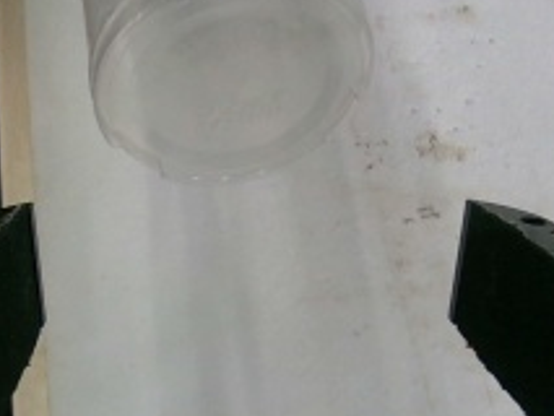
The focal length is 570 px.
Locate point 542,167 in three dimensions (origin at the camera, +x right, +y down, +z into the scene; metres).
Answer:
(0.113, -0.018, 0.266)

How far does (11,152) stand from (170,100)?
14.8cm

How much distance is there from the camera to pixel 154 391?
0.209m

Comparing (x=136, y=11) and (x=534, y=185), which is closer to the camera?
(x=136, y=11)

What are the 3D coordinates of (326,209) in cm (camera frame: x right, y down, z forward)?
(2.0, 0.1, 24.4)

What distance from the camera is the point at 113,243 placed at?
22.5 centimetres

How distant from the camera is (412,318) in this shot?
0.234 meters

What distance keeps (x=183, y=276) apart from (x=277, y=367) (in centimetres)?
5.1

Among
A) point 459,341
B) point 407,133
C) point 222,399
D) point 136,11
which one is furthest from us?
point 407,133

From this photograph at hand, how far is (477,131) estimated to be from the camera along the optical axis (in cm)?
26.7

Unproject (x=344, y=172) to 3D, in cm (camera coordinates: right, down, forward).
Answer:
(2.8, -1.5, 25.1)

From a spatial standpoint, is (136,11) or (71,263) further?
(71,263)

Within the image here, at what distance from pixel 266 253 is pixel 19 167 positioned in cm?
11.2

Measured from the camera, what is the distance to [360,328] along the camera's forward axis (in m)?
0.229

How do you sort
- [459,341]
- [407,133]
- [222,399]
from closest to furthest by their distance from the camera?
[222,399] < [459,341] < [407,133]

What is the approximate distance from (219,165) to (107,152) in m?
0.126

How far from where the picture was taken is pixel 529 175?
0.263 m

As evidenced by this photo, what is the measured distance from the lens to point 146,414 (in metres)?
0.206

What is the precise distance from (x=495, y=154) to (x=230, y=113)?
17.7 centimetres

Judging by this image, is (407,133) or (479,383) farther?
(407,133)

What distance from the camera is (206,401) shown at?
8.30 inches

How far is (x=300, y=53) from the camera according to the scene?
0.384 feet

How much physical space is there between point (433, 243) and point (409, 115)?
5.9 cm
